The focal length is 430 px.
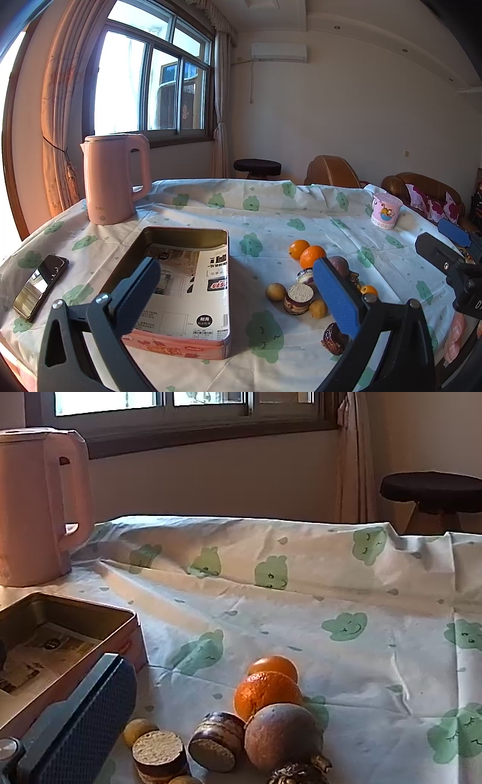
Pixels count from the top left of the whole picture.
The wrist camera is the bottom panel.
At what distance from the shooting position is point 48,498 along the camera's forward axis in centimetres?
55.7

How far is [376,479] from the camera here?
248.4cm

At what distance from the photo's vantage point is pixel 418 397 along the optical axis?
2249mm

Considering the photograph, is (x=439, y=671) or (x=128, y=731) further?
(x=439, y=671)

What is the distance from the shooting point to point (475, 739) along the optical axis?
0.823 ft

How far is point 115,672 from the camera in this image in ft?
0.356

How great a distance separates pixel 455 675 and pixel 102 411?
1.440 m

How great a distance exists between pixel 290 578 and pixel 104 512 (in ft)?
3.621

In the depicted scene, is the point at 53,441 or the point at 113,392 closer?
the point at 53,441

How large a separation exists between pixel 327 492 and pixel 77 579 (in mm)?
2058

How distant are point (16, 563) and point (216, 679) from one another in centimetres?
37.6

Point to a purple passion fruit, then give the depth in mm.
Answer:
[281,737], 234 mm

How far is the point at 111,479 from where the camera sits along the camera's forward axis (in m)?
1.431

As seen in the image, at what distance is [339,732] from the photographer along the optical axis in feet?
0.938

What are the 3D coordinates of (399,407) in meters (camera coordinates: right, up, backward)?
(0.971, 1.122, -2.355)

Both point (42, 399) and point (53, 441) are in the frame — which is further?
point (42, 399)

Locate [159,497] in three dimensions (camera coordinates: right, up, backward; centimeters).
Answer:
(-31.9, 33.9, -160.2)

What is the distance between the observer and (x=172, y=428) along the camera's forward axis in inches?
61.83
